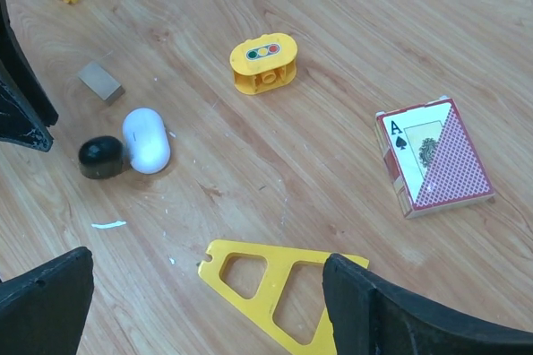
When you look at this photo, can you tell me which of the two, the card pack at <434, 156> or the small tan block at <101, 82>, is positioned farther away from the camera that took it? The small tan block.
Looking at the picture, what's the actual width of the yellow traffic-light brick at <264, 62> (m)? 0.059 m.
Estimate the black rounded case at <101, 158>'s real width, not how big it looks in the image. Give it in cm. 4.0 cm.
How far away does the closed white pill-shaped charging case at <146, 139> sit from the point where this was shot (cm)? 35.2 cm.
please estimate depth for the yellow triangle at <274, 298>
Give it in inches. 11.8 in.
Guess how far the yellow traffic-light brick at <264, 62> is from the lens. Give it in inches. 13.9 in.
